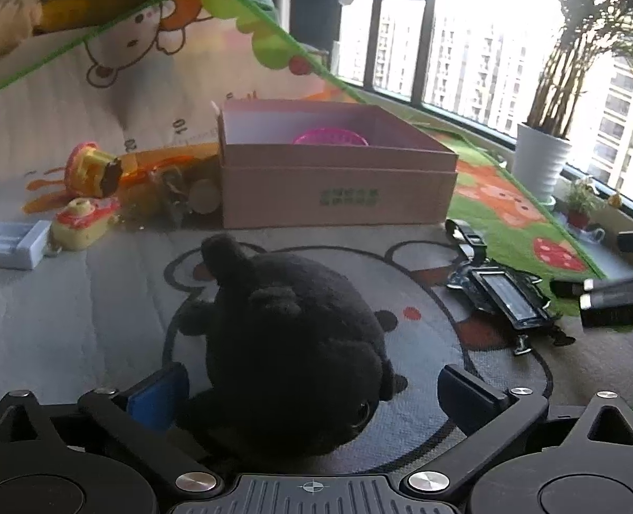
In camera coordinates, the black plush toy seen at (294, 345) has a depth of 5 inches.
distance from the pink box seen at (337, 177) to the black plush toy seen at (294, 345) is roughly 8 inches
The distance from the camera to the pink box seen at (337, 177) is 12 inches.
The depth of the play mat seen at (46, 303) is 8 inches.
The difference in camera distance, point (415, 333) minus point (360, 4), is -116 inches.
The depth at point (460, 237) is 13 inches.
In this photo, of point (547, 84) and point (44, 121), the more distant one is point (547, 84).
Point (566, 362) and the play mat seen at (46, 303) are 13 inches apart.
